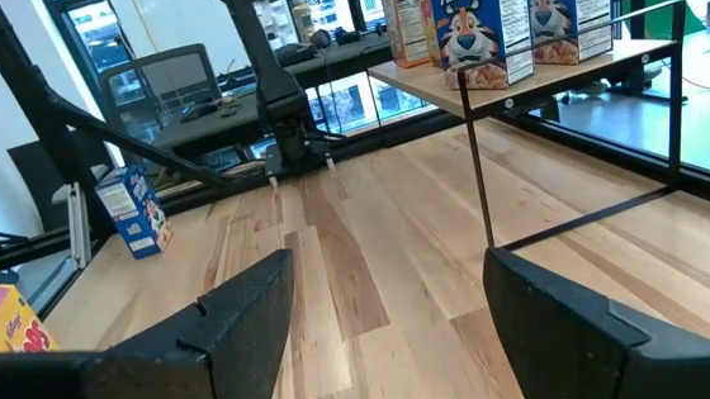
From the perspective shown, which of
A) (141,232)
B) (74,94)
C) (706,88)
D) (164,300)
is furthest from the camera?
(74,94)

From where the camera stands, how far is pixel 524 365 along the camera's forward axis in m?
0.09

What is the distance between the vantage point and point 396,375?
302 mm

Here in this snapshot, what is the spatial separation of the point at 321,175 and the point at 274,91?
16.2 cm

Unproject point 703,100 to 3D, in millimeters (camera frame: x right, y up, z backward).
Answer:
(2285, 650, -2663)

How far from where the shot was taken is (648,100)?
261.0cm

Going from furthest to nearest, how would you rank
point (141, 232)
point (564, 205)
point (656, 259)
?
point (141, 232)
point (564, 205)
point (656, 259)

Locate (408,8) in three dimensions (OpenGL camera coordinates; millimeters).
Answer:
(74, 263, -560)

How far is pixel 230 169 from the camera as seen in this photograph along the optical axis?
0.85 m

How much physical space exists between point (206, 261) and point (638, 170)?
21.11 inches

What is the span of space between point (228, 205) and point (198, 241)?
0.382ft

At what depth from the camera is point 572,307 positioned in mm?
71

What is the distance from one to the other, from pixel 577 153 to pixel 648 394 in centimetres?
55.7

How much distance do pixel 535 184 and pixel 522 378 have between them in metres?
0.45

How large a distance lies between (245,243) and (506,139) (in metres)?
0.43

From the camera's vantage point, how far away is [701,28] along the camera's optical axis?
3.75 m

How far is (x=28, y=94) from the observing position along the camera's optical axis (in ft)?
2.05

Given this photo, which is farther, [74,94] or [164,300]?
[74,94]

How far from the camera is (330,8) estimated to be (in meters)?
1.47

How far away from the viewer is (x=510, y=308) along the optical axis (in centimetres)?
9.0

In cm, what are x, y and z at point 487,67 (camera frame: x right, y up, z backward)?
(12.3, 12.2, -37.9)

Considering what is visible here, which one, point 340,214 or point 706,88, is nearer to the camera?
point 340,214
